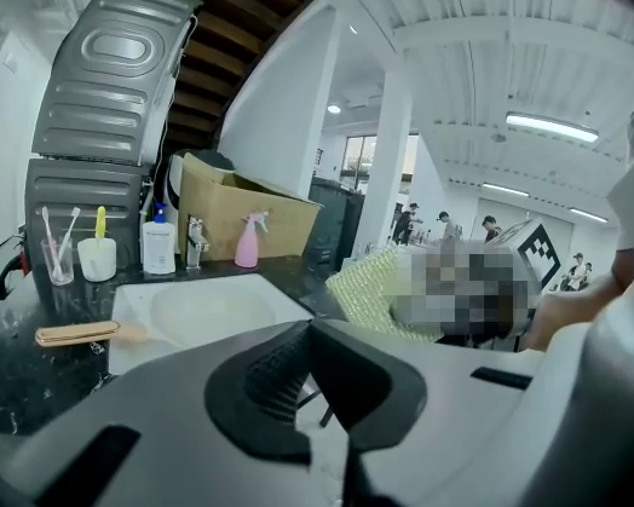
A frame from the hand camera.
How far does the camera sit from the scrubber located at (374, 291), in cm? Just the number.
20.2

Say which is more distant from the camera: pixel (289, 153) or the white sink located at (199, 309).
pixel (289, 153)

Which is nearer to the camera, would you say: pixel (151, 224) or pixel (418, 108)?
pixel (151, 224)

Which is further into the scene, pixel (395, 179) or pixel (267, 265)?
pixel (395, 179)

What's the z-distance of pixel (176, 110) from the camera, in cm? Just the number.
131.5

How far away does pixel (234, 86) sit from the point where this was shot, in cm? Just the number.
131.6

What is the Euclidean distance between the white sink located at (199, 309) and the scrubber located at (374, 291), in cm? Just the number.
45.8

